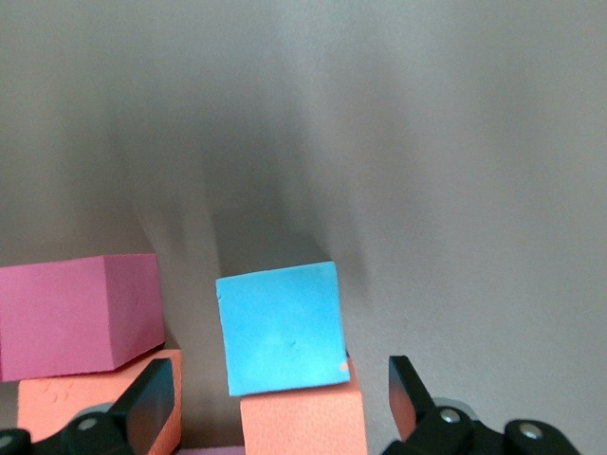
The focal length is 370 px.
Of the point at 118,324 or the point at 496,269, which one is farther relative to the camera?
the point at 496,269

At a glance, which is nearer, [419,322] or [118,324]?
[118,324]

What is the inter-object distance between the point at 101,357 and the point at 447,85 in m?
0.267

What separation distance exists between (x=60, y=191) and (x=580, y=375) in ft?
1.213

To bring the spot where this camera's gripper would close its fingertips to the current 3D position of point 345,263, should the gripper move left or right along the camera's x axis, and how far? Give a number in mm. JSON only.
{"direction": "right", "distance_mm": 37}

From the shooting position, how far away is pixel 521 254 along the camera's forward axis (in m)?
0.239

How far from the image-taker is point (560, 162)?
242mm

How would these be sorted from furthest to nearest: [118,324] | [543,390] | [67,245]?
[67,245]
[543,390]
[118,324]

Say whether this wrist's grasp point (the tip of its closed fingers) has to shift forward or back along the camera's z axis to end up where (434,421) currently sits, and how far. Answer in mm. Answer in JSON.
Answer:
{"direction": "back", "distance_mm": 62}

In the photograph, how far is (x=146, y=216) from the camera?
25.3 cm

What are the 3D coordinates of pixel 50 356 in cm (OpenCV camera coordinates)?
(-13.1, 6.6, 18.6)

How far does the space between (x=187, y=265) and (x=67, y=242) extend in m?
0.087

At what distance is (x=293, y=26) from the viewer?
0.847 ft

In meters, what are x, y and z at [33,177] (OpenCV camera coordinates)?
(-0.194, -0.037, 0.259)

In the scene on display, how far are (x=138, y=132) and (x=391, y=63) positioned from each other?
18.3cm

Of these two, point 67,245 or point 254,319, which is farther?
point 67,245

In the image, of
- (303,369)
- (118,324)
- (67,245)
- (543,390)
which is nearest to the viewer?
(303,369)

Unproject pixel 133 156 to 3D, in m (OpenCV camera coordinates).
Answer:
(-0.121, -0.051, 0.257)

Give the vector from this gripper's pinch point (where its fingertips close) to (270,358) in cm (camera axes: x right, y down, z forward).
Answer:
(-0.5, -0.2, 0.0)

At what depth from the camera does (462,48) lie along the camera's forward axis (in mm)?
251

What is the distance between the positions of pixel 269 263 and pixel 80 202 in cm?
14.1

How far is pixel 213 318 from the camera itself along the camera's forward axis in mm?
246

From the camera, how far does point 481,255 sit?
0.788 feet

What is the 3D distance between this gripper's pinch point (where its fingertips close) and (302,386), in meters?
0.014

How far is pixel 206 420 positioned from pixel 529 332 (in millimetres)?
219

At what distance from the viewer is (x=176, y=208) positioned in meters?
0.252

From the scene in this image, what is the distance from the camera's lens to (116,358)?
189mm
